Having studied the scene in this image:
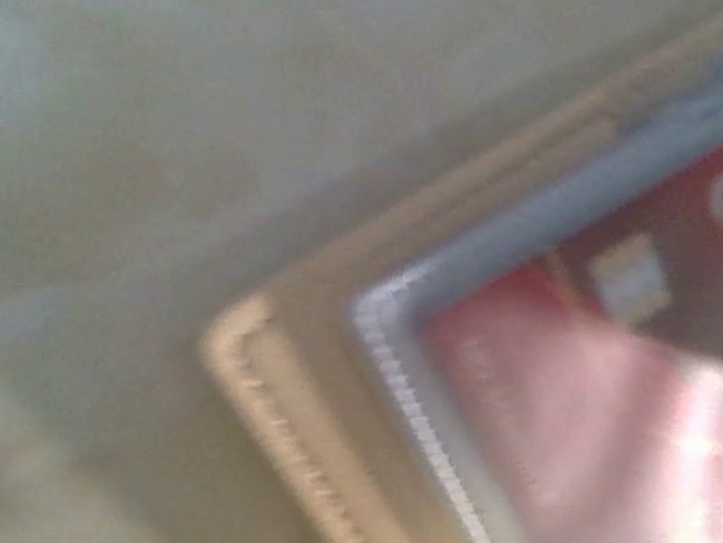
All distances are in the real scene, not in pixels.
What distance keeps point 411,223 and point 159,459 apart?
0.143 feet

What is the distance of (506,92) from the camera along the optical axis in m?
0.09

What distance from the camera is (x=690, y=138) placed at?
95 mm

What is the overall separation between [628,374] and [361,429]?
1.48 inches

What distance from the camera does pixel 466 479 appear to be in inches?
3.86

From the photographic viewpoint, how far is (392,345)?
3.73 inches

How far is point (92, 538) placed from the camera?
91 millimetres

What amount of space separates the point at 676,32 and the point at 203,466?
0.281ft

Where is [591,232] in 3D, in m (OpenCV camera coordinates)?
(0.030, -0.005, 0.093)

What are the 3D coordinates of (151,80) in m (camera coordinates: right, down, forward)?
(-0.023, -0.021, 0.084)

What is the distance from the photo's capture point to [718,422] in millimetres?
100

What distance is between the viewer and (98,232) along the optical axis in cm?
8.5

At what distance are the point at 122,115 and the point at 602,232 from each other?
0.06 metres

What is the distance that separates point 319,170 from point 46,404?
1.67 inches

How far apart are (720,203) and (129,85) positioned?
74mm

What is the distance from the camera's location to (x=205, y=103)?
0.280 ft

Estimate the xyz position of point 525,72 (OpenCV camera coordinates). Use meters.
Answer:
(0.021, -0.025, 0.094)

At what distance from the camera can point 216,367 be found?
9.1 centimetres
